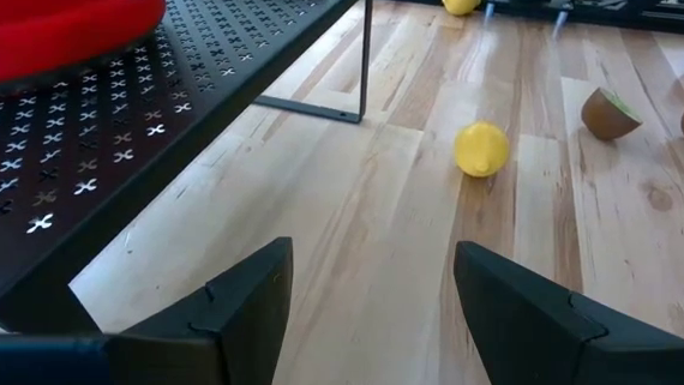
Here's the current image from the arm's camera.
Which of these two is further from the camera: pixel (x=39, y=35), pixel (x=419, y=127)? Reply in plain English.
Looking at pixel (x=39, y=35) and pixel (x=419, y=127), the one further back is pixel (x=419, y=127).

Any idea how far pixel (x=39, y=35) is from pixel (x=208, y=370)? Reply in plain English.
The real-world distance between pixel (x=39, y=35) and pixel (x=208, y=370) is approximately 6.0in.

Depth of pixel (x=29, y=25) from the viewer? Reply in plain English.
The estimated depth of pixel (x=29, y=25) from the camera is 5.4in.

